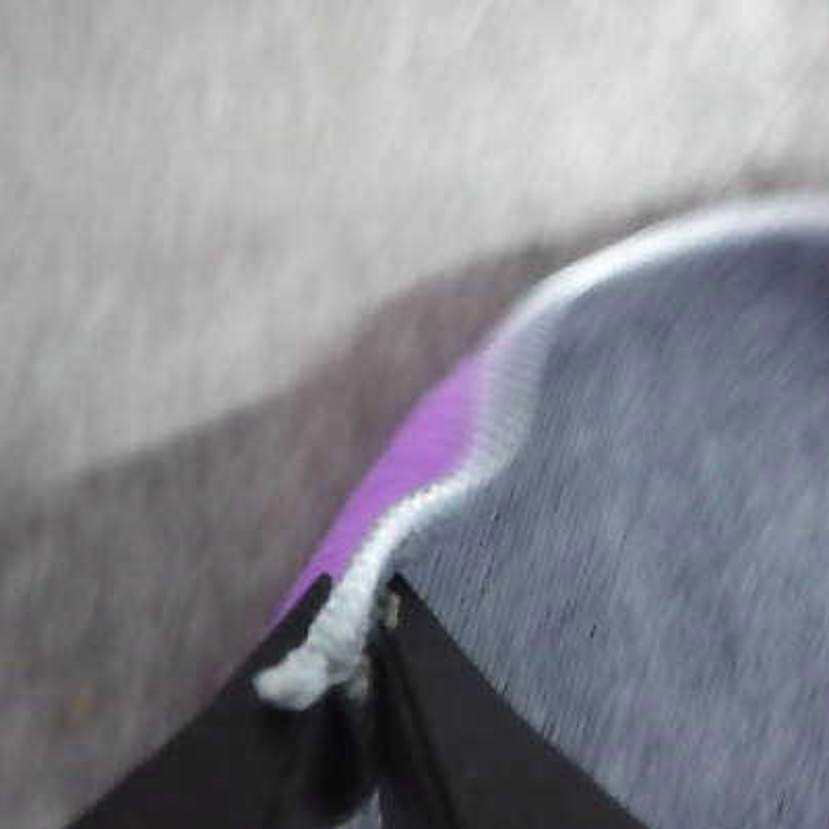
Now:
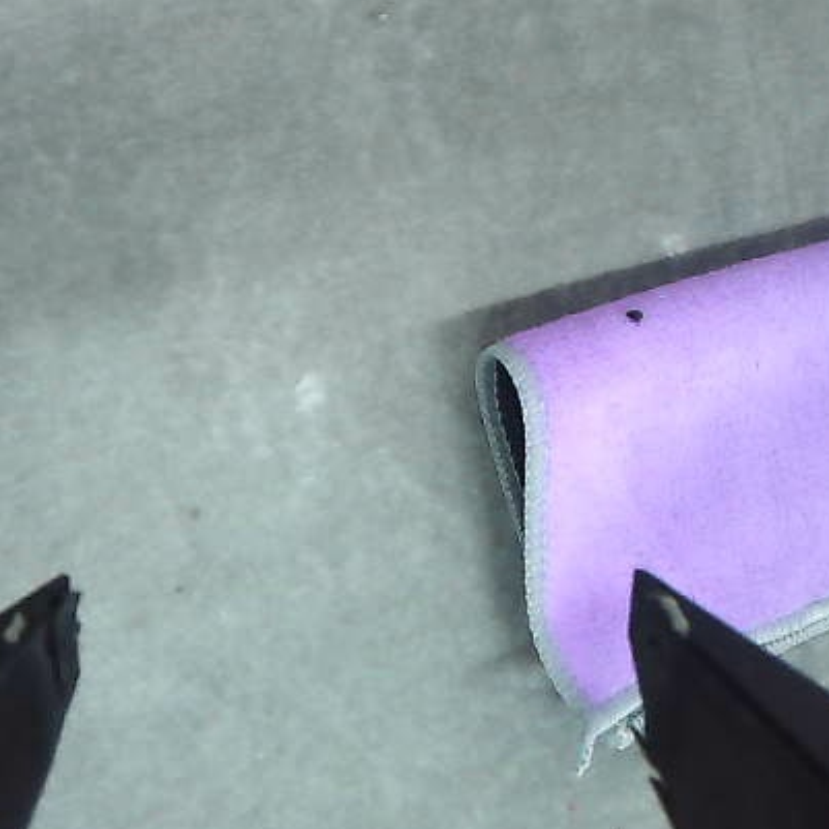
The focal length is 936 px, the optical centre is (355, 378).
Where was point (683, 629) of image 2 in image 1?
on the gripper
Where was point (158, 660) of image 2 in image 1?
out of view
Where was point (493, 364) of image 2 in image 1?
out of view
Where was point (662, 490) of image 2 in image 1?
out of view
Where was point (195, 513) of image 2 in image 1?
out of view
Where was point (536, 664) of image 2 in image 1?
out of view
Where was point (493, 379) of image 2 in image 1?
out of view
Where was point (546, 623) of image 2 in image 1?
out of view
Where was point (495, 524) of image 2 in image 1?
out of view
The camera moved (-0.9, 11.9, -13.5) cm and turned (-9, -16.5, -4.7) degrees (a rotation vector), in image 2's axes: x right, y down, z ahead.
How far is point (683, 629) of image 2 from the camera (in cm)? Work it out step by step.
Same point in image 1: it moves with the camera, so can't triangulate
Depth ≈ 10.8 cm
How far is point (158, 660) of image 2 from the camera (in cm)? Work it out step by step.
Same point in image 1: out of view, so can't triangulate
Depth ≈ 24.3 cm
